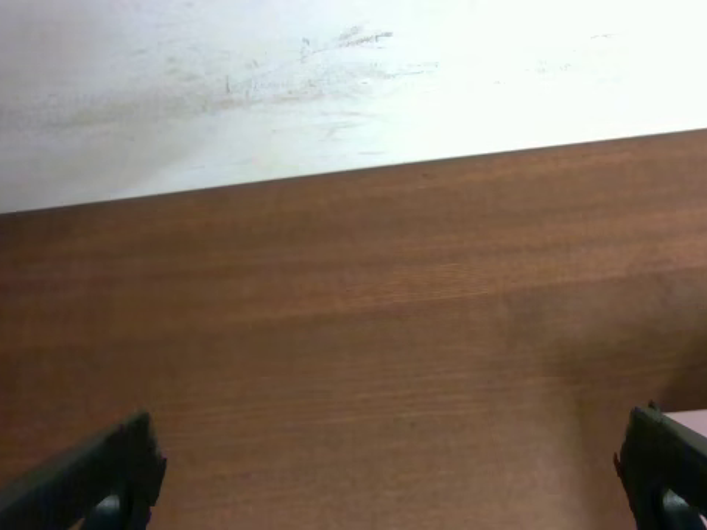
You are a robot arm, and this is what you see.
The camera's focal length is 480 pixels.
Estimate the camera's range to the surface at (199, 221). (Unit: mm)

Roughly 507 millimetres.

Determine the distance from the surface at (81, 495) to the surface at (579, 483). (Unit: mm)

Roughly 402 millimetres.

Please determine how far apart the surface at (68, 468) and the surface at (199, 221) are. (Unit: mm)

Somewhere around 454 millimetres.

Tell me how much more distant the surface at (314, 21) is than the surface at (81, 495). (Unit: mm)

Just about 257 millimetres.

